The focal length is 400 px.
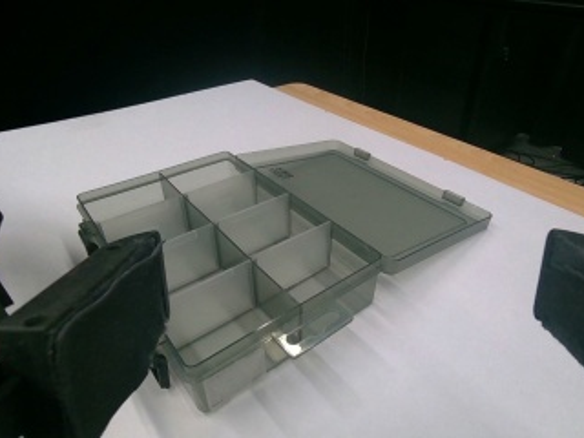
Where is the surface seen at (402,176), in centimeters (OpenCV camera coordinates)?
(11.5, -4.4, 40.4)

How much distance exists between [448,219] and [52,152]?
1.453 ft

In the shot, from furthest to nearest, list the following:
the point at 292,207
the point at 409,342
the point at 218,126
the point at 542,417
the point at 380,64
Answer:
the point at 380,64
the point at 218,126
the point at 292,207
the point at 409,342
the point at 542,417

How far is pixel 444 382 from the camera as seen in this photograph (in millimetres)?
216

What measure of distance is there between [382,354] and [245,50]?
1.029 m

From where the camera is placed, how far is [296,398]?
0.212 metres

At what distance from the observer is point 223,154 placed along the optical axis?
367mm

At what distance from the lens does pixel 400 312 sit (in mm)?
258

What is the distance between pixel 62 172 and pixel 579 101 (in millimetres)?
2056

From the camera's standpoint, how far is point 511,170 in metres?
0.447

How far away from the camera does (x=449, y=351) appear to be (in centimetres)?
23.2

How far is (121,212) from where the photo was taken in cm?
32.3

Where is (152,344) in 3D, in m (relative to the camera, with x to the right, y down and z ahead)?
(-0.028, 0.025, 0.081)

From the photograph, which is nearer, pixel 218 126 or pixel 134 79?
pixel 218 126

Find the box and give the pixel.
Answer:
[241, 247]

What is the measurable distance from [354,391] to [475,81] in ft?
4.785

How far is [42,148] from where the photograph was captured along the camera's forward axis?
18.95 inches

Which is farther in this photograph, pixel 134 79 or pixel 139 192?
pixel 134 79
